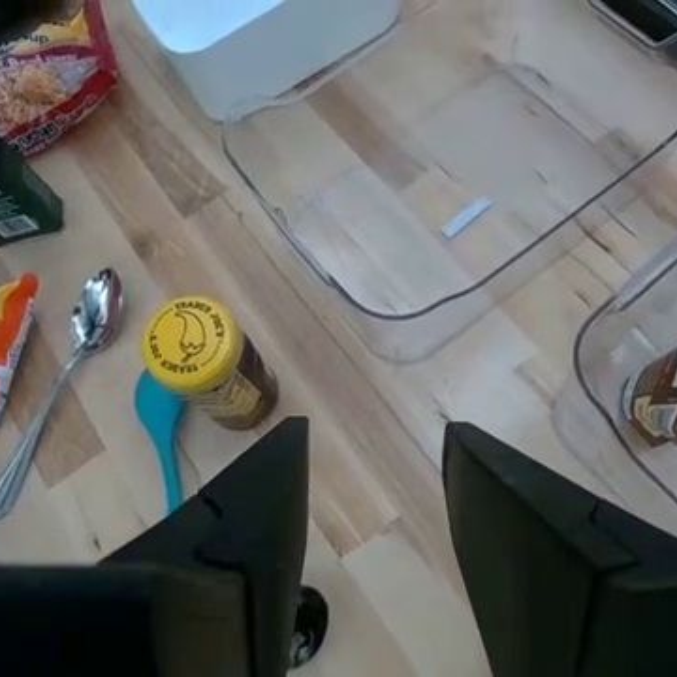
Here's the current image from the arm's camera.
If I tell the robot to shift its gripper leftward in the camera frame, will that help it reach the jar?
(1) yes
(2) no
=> 1
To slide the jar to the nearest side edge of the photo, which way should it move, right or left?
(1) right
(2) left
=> 2
